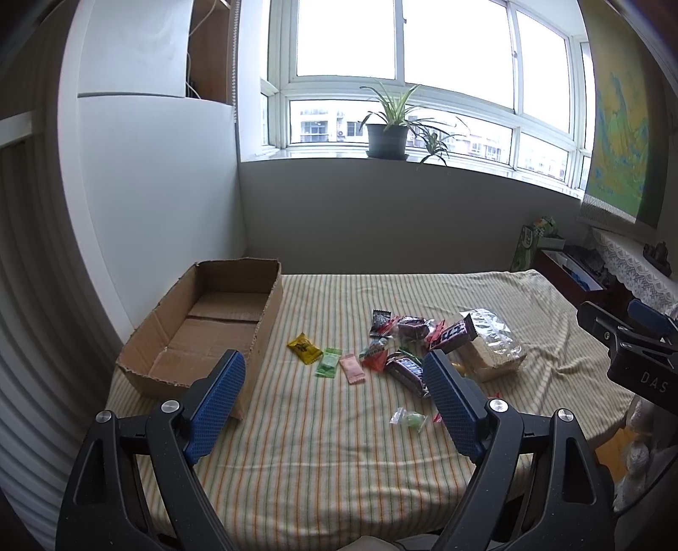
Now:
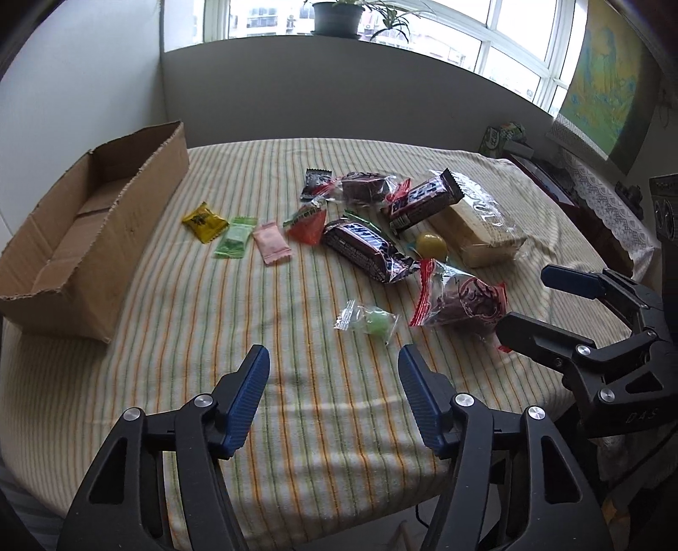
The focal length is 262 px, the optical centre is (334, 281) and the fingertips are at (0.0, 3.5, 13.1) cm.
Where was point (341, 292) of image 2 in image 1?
[395, 402]
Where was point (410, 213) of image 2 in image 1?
[443, 347]
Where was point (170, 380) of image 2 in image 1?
[290, 446]
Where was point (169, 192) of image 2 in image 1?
[273, 318]
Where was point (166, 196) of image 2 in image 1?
[272, 321]
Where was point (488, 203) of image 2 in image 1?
[499, 333]
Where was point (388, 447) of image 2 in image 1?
[414, 485]
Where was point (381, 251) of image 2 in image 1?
[420, 378]
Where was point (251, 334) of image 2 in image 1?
[341, 424]
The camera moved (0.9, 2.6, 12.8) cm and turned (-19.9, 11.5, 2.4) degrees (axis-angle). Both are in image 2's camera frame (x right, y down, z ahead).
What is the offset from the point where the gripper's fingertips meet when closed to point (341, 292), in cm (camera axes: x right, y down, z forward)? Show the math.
In image 1: (395, 402)
Lens distortion: small
Corrected for the turn = (395, 402) rotated by (19.9, -11.5, -2.4) degrees = (341, 300)
Parallax in y = 300 - 292 = 8 px, too small to triangulate
Estimated depth ≈ 17.6 cm
Right of the camera = (x - centre x) · depth / focal length = (341 - 334) · 17.6 / 262 = 0.5 cm
Down from the camera = (y - centre y) · depth / focal length = (292 - 281) · 17.6 / 262 = 0.7 cm
Offset = (right, down, depth) - fingertips = (0.5, 0.7, 17.6) - (0.0, 3.5, 13.1) = (0.5, -2.8, 4.5) cm
Between the fingers? no
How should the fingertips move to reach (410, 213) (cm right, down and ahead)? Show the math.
In image 1: (443, 347)
Lens distortion: too large to triangulate
Estimated depth ≈ 21.0 cm
Right of the camera ≈ 6.5 cm
Down from the camera ≈ -5.8 cm
Offset = (right, down, depth) - fingertips = (6.5, -5.8, 21.0) - (0.0, 3.5, 13.1) = (6.5, -9.3, 7.9) cm
Between the fingers? no
